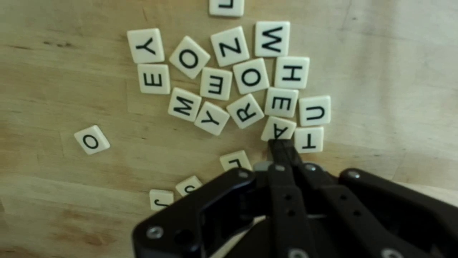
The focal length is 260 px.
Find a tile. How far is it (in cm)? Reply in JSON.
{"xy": [190, 57], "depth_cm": 15.6}
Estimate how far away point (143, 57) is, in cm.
15.7
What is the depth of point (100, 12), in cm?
15.1
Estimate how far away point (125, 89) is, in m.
0.171
